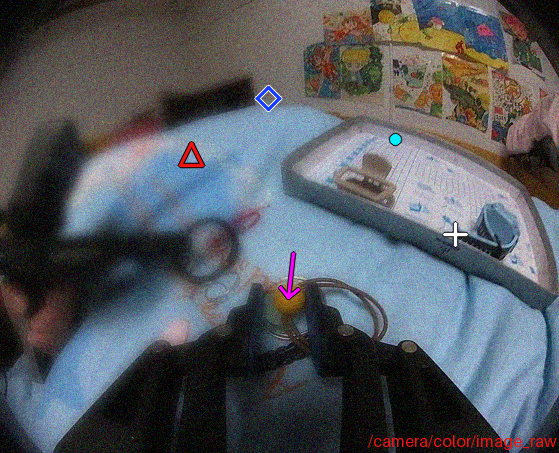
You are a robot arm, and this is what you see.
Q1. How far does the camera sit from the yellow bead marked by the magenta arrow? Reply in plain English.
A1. It's 105 millimetres away.

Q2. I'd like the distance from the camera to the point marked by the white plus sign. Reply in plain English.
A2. Looks like 130 millimetres.

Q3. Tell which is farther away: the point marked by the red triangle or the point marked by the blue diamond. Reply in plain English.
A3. The point marked by the blue diamond sits farther back.

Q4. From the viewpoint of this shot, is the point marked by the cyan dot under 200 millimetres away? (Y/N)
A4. N

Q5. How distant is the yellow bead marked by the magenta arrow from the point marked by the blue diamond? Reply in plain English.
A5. Around 1557 millimetres, point to point.

